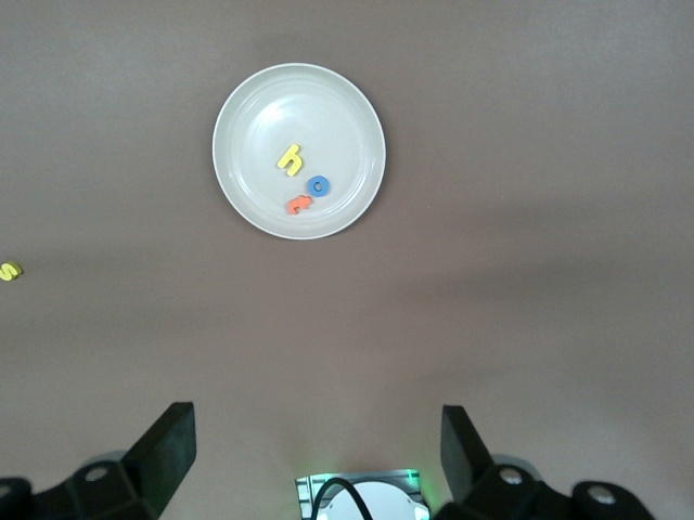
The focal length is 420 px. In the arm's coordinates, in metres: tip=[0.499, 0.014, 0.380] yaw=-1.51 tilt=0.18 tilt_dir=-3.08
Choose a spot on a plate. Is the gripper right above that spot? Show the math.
Plate: pixel (299, 114)
Going straight down, the gripper lands at: (337, 224)
Offset right in the image ≈ -0.041 m
Offset up in the image ≈ 0.129 m
Image right, in the arm's axes = (cos(yaw), sin(yaw)) = (cos(-1.51), sin(-1.51)) = (0.061, -0.998)
Image up, in the arm's axes = (-sin(yaw), cos(yaw)) = (0.998, 0.061)
Move = offset right × image right + offset up × image up = -0.041 × (0.061, -0.998) + 0.129 × (0.998, 0.061) = (0.126, 0.049) m
Target = tip + move = (0.499, 0.014) + (0.126, 0.049) = (0.625, 0.063) m
Length of the move = √(0.126² + 0.049²) = 0.135 m
Lined up (within 0.02 m)? 0.135 ≥ 0.02, so no
